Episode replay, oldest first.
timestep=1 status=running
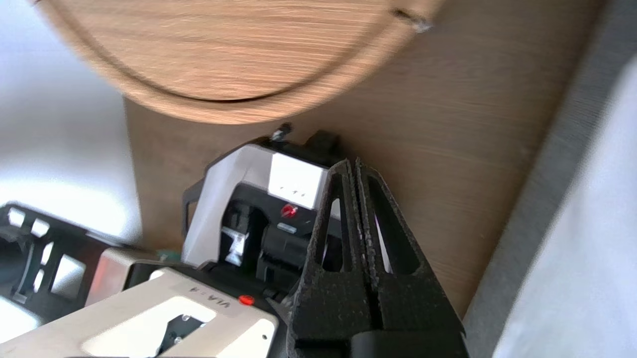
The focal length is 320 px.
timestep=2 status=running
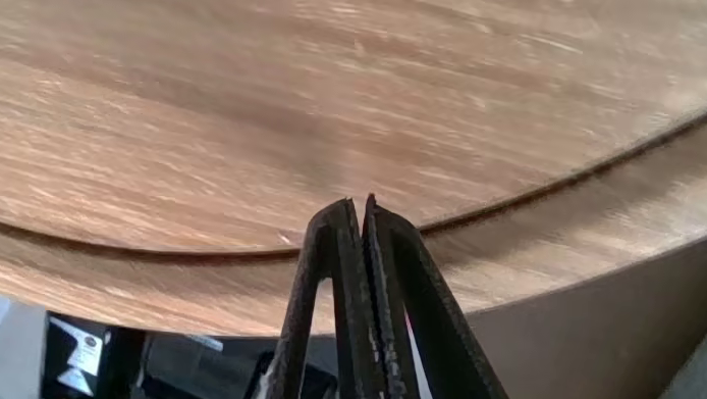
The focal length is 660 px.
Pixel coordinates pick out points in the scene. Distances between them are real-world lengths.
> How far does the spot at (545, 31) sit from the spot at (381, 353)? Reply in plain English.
About 6.3cm, straight-line.
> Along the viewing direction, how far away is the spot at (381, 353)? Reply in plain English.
The depth is 9.1cm.
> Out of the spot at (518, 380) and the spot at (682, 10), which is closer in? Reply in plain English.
That's the spot at (682, 10).
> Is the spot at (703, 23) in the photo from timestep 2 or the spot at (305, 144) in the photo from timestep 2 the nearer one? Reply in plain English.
the spot at (703, 23) in the photo from timestep 2
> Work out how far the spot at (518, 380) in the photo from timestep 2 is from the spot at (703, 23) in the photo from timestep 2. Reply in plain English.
approx 78.0cm
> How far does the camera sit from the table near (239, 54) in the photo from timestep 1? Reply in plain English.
Roughly 26.6cm from the viewpoint.
